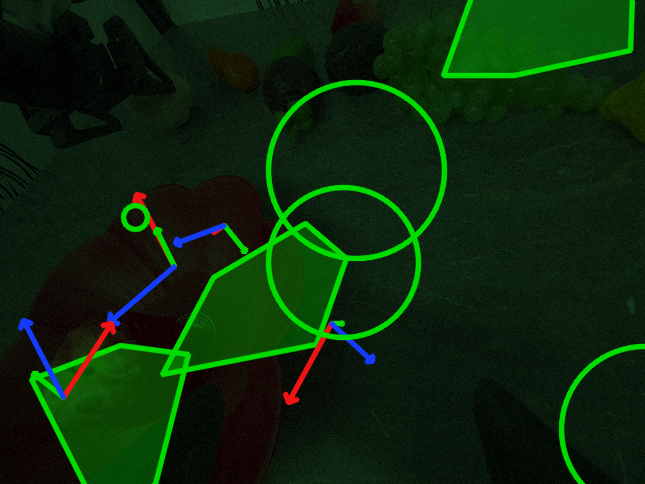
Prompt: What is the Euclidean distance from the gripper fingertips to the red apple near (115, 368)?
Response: About 14.6 cm

